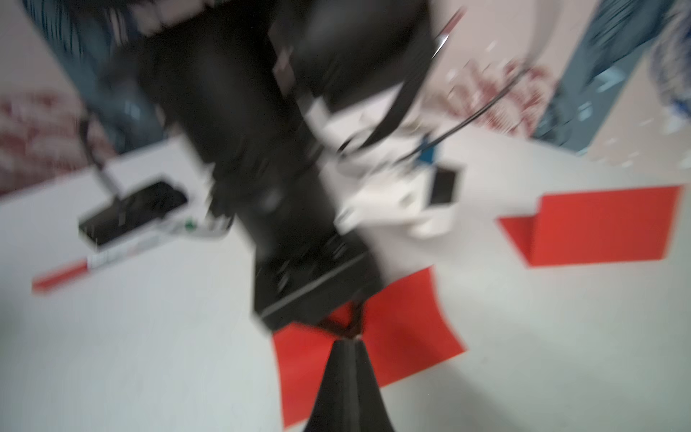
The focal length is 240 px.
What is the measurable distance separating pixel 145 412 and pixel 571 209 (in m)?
0.392

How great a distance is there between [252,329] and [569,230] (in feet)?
1.038

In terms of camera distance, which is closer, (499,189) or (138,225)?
(138,225)

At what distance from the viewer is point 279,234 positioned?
115 mm

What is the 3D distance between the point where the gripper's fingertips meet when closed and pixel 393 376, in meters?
0.117

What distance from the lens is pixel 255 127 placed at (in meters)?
0.096

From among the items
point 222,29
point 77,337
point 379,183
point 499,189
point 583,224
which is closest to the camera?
point 222,29

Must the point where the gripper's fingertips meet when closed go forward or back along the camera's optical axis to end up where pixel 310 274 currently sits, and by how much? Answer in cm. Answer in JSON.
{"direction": "forward", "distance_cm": 2.1}

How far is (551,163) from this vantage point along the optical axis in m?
0.394

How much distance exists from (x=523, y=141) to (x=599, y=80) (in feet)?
0.436

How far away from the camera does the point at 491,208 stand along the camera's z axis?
0.320 m

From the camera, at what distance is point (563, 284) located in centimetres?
23.9

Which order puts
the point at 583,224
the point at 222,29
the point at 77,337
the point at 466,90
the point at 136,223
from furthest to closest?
the point at 466,90 > the point at 136,223 > the point at 583,224 > the point at 77,337 > the point at 222,29

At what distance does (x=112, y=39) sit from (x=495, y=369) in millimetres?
681

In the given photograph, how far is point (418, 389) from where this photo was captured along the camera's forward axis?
0.179 metres

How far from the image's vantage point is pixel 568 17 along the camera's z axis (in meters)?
0.391

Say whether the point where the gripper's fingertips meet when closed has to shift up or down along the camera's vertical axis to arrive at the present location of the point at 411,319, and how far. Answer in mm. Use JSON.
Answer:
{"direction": "down", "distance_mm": 37}

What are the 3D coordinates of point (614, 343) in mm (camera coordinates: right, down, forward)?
(221, 101, 200)

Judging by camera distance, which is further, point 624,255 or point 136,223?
point 136,223

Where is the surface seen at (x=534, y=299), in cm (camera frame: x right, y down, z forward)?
(17.7, 7.6, 22.9)

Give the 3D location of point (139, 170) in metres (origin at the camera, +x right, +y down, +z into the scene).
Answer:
(-0.336, -0.065, 0.392)

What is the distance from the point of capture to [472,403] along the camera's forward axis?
173mm

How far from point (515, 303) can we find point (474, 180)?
19.0 centimetres

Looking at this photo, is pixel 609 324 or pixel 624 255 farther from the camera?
pixel 624 255

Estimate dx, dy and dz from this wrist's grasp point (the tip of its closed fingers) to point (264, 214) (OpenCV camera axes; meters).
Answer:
(-0.038, -0.050, 0.015)

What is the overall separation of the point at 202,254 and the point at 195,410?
5.62 inches

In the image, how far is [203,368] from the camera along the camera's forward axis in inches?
7.54
